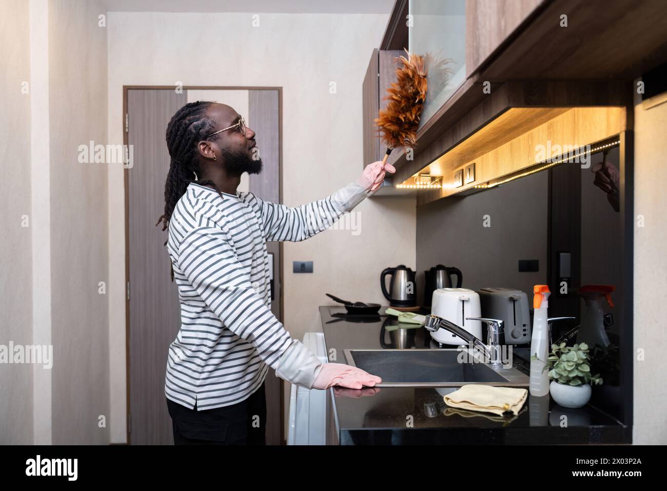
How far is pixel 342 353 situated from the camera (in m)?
1.79

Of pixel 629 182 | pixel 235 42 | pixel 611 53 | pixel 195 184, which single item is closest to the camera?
pixel 611 53

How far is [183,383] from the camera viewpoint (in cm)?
148

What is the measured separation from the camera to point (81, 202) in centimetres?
252

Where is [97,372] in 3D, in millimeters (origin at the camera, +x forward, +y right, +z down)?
(2729, -1213, 653)

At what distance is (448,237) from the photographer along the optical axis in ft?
7.96

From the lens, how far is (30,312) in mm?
2143

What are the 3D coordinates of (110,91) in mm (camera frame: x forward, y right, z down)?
(2887, -1216, -836)

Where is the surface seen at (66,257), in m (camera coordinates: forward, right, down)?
(2.35, -1.18, 0.05)

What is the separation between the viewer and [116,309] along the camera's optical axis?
2898mm

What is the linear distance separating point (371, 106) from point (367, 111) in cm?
17

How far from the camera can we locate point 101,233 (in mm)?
2785

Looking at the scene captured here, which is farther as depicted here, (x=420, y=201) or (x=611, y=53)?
(x=420, y=201)

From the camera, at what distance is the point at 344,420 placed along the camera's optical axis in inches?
42.2

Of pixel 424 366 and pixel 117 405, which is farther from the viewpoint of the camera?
pixel 117 405

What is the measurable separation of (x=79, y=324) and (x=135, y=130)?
1071mm

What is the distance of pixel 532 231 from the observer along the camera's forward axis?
1569 mm

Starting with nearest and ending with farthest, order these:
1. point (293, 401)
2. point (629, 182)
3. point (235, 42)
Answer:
point (629, 182), point (293, 401), point (235, 42)

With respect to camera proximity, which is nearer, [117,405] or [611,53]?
[611,53]

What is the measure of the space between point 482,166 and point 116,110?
204 centimetres

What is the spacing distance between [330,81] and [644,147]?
2.15 metres

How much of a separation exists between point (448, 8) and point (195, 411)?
1229mm
